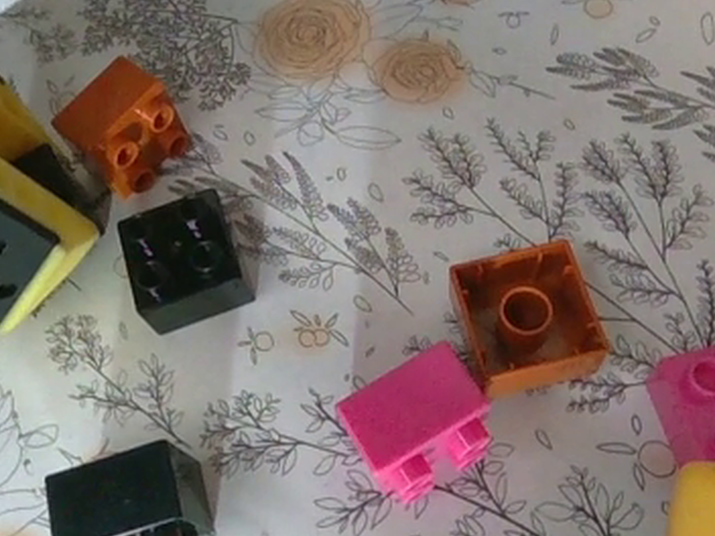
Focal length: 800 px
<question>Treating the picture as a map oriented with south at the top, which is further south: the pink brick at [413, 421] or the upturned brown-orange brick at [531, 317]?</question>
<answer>the upturned brown-orange brick</answer>
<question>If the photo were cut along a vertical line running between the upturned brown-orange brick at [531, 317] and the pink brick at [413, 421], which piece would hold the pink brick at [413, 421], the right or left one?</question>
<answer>left</answer>
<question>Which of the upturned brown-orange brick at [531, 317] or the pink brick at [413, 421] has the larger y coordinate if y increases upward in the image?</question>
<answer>the upturned brown-orange brick</answer>
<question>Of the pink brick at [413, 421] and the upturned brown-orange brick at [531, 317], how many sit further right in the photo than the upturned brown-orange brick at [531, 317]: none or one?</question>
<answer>none</answer>
